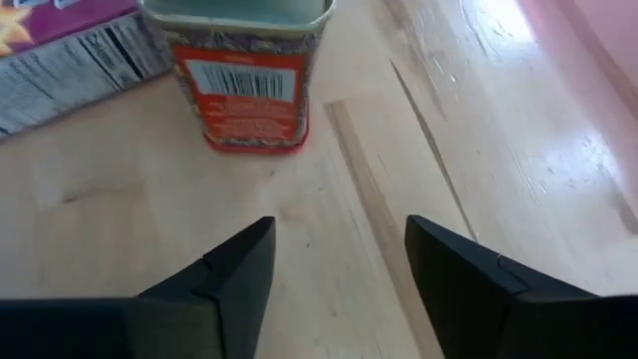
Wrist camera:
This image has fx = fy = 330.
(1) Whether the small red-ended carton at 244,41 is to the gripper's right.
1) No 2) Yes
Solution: 1)
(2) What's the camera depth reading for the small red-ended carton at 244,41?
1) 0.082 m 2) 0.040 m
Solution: 1)
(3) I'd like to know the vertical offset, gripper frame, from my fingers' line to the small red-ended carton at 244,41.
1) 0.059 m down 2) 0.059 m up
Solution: 2)
